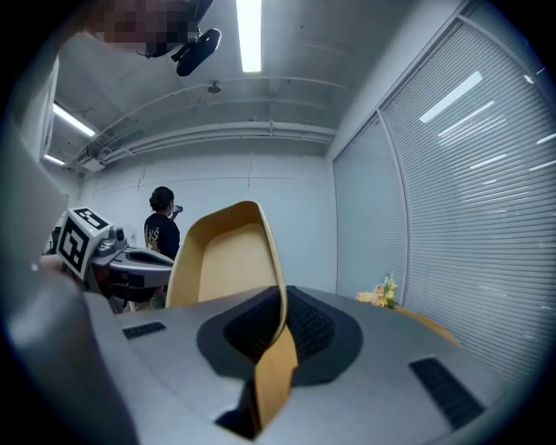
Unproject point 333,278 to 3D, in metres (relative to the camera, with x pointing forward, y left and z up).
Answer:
(1.917, -0.839, -0.911)

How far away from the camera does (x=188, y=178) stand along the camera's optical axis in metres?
2.061

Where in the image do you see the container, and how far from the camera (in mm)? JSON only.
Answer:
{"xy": [222, 261], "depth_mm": 151}

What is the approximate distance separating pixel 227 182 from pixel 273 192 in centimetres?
81.4

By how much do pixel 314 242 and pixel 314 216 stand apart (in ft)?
1.322

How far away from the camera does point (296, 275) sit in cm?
194.2

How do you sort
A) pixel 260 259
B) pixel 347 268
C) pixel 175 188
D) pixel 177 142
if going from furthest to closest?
pixel 175 188 > pixel 177 142 > pixel 347 268 > pixel 260 259

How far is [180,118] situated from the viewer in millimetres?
1876

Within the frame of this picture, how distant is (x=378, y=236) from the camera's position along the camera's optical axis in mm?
1053

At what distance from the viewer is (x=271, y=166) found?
2.173m

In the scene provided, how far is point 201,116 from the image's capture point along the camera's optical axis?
1.948 metres

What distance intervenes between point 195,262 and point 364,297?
50.8 cm

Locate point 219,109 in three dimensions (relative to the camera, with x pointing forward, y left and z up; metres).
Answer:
(1.929, 1.176, 2.147)

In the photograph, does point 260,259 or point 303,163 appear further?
point 303,163

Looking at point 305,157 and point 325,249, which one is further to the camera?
point 305,157

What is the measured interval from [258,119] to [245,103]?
0.406 m

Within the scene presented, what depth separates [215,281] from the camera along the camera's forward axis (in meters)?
0.140

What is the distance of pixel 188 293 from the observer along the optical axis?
122mm
